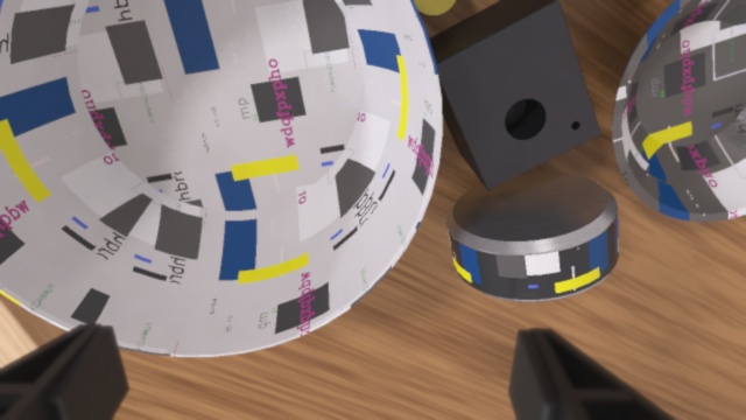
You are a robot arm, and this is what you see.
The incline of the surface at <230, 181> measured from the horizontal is 0°.
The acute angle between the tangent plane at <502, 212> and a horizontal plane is 90°.
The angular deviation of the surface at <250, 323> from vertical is 4°.
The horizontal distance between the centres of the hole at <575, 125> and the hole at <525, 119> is 1.0 inches.
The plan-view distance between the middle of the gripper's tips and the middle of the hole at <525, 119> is 3.7 inches.
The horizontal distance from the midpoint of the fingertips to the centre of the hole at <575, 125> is 4.6 inches.
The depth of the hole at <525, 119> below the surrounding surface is 1.0 inches.
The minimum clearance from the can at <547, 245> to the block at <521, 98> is 0.7 inches.
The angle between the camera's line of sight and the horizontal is 65°.
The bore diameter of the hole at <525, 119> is 0.8 inches.
